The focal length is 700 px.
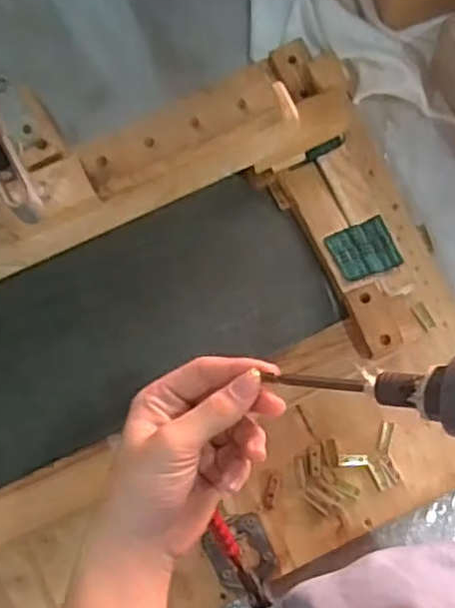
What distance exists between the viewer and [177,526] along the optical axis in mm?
428

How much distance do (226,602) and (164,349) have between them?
0.237 m

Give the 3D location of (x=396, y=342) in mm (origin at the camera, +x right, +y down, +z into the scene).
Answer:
(148, 34, 605)

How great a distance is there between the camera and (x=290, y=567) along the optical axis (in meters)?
0.610

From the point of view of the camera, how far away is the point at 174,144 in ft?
1.916

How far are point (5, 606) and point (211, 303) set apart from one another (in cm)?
34.0

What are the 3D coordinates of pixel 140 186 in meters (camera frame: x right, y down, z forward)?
(-0.065, -0.086, 0.595)

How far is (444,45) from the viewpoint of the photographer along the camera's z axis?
688 millimetres

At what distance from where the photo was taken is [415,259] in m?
0.676

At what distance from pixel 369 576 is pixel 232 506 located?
0.730 feet

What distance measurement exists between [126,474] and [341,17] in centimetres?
50.8

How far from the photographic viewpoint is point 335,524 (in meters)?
0.616

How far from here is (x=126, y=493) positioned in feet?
1.323

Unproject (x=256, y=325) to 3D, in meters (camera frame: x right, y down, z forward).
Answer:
(0.027, 0.022, 0.627)

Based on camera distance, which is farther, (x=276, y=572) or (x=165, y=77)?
(x=165, y=77)

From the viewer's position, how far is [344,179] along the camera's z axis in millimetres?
654

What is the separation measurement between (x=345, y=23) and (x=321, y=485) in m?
0.434

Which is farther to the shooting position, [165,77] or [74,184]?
[165,77]

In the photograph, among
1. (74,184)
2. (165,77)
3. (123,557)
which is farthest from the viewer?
(165,77)

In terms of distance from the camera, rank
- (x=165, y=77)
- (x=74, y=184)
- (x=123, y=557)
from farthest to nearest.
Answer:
(x=165, y=77)
(x=74, y=184)
(x=123, y=557)

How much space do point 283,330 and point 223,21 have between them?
0.339 metres

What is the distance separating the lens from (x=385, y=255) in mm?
629
